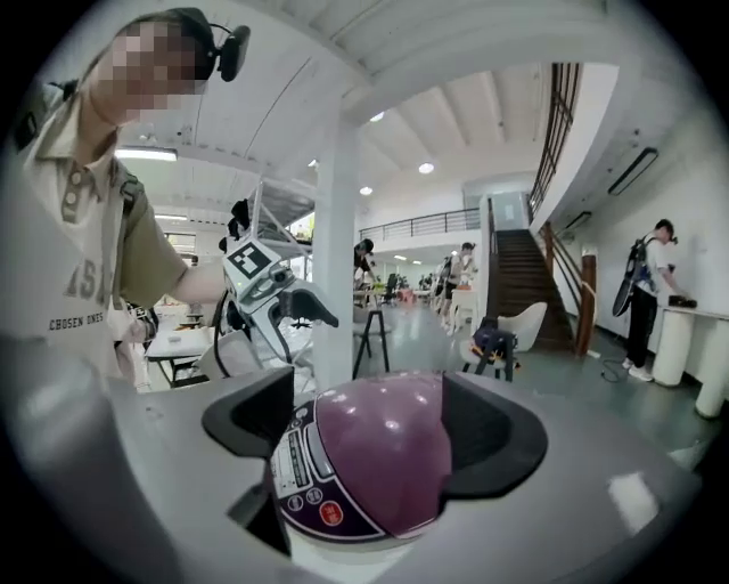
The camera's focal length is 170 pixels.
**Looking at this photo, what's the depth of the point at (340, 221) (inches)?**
Approximately 47.6 in

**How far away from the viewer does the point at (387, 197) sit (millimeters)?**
Approximately 7333 mm

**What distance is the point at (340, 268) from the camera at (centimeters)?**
Approximately 123.0 cm

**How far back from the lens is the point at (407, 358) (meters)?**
Approximately 1.943 m

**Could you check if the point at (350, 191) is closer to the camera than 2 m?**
Yep

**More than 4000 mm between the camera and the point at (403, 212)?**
Yep

